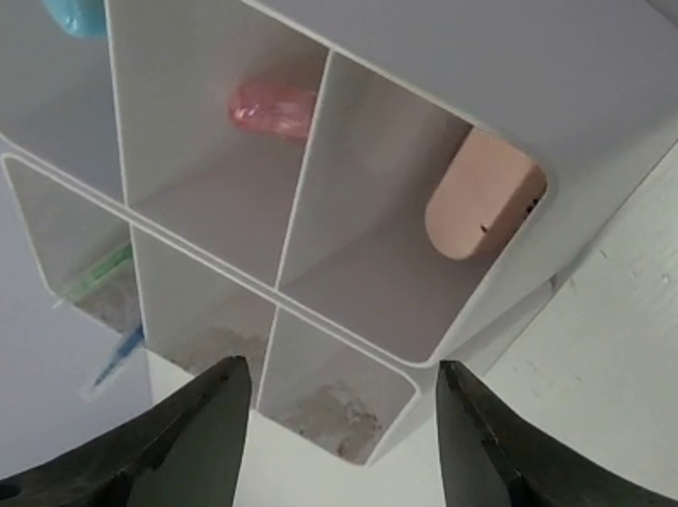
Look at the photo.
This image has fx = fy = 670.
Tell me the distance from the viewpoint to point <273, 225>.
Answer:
21.7 cm
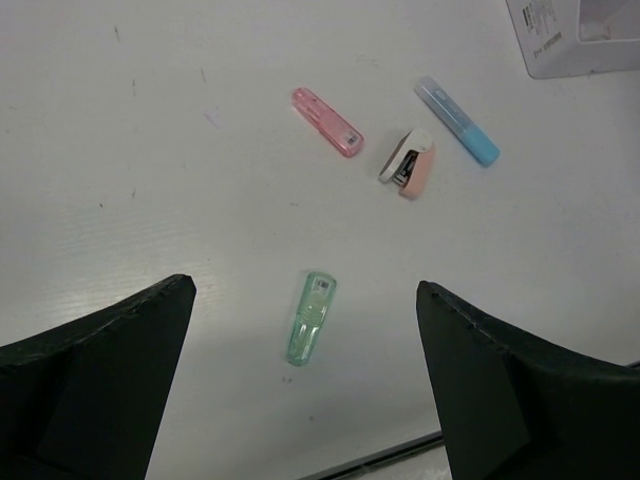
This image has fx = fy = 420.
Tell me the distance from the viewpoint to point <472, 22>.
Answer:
49.2 cm
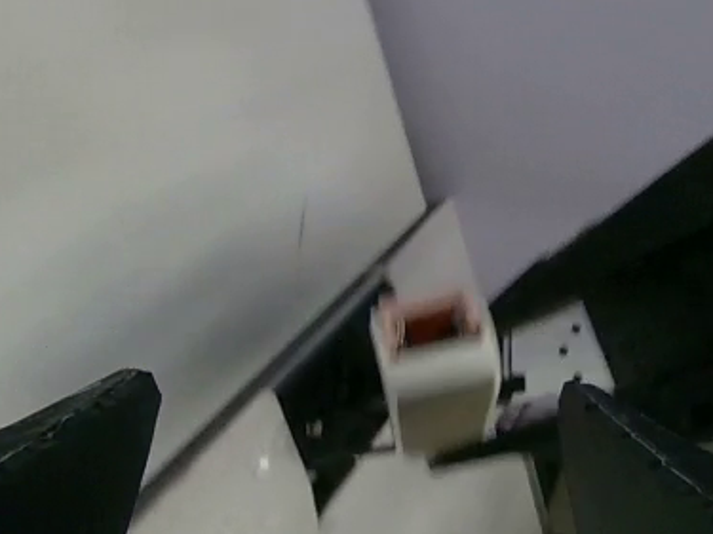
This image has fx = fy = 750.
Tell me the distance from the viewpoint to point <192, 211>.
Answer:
49.1 cm
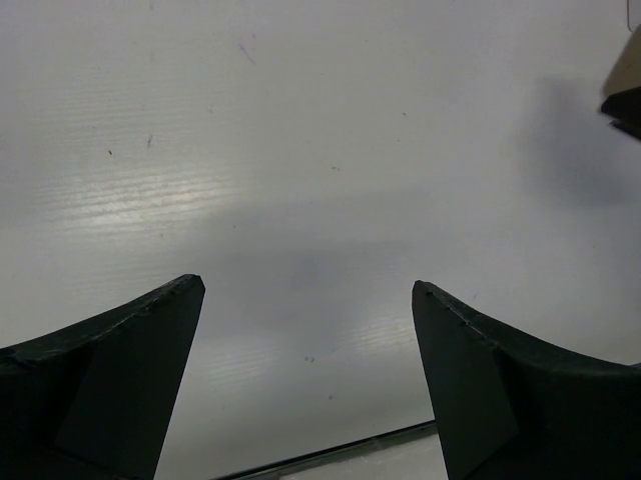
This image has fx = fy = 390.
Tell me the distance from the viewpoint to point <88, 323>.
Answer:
9.6 cm
